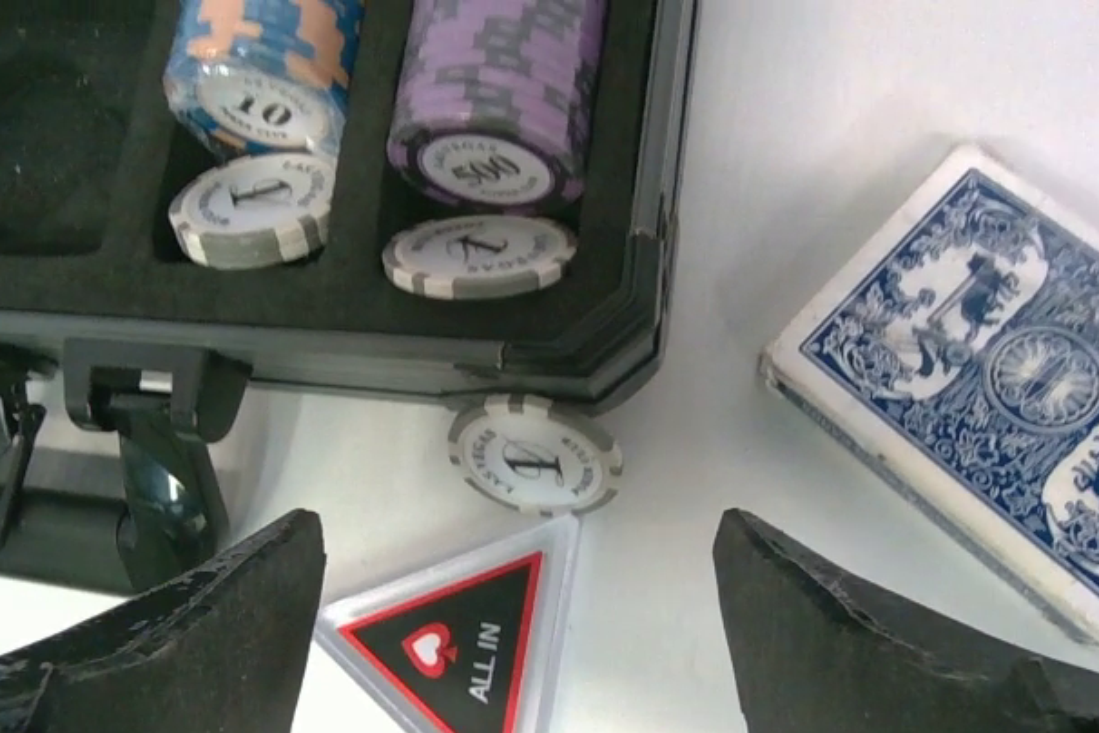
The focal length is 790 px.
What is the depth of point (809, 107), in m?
0.20
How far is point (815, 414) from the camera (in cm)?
17.1
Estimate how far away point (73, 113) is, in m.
0.20
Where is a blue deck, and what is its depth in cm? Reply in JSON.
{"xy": [1023, 380], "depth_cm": 15.7}
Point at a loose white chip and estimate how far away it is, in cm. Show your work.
Location: (534, 456)
Edge pixels: (453, 420), (613, 493)
Span in the image = √((613 − 453)² + (493 − 420)²) = 176 px
True span ≈ 3.9 cm
Depth = focal length × true span / span in the image = 790 × 3.9 / 176 = 17.5 cm
